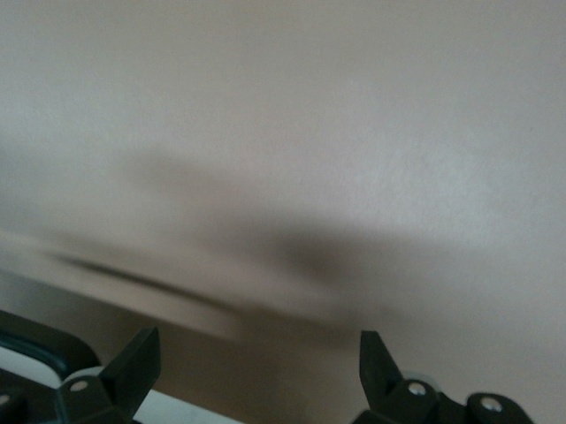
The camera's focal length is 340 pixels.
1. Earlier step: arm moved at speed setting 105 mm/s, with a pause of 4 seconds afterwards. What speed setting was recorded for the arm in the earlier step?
105 mm/s
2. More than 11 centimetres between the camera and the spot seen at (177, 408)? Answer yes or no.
yes
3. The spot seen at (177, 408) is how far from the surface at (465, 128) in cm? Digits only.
30.8
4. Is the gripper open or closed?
The gripper is open, with a wide gap between its two fingers.
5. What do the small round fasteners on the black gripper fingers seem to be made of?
Shiny metal
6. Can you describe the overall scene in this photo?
Two black gripper fingers show at the bottom of the view, in front of a plain, pale greyish-beige surface. Soft, blurry shadows spread across the surface, and a slanted pale strip with a dark line in it is on the left. There is also a dark curved piece and something white in the lower left corner.
